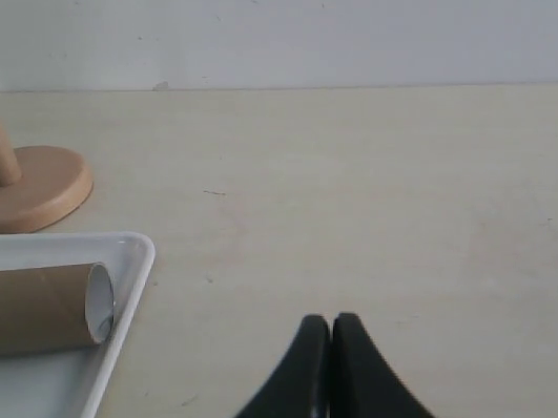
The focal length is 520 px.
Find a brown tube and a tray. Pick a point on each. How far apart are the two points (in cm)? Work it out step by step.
Brown tube: at (55, 308), depth ≈ 30.5 cm
Tray: at (53, 392), depth ≈ 31.0 cm
Offset across the image ≈ 5.1 cm
Depth offset = 31.0 - 30.5 = 0.5 cm
Total distance = √(offset across the image² + depth offset²) = √(5.1² + 0.5²) = 5.1 cm
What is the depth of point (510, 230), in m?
0.427
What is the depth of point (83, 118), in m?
0.613
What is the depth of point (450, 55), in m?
0.645
